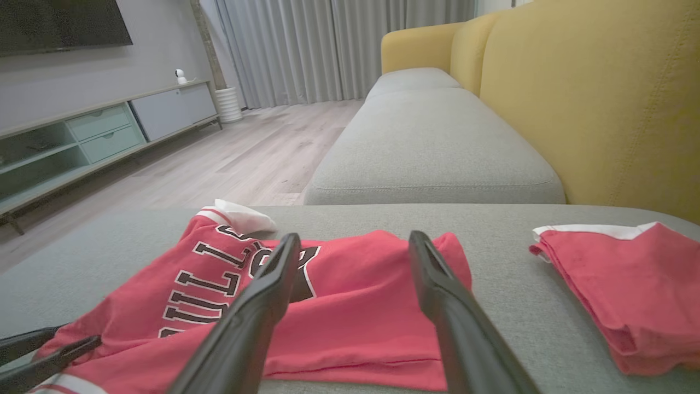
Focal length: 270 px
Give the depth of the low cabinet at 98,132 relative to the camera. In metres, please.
Around 1.708 m.

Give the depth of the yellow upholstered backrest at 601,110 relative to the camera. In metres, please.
Around 0.448 m.

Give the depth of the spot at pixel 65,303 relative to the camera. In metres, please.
Around 0.309 m.

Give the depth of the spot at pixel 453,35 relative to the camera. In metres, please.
Around 2.201 m.

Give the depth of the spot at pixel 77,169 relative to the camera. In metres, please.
Around 1.638 m.

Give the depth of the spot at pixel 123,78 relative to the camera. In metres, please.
Around 2.146 m.

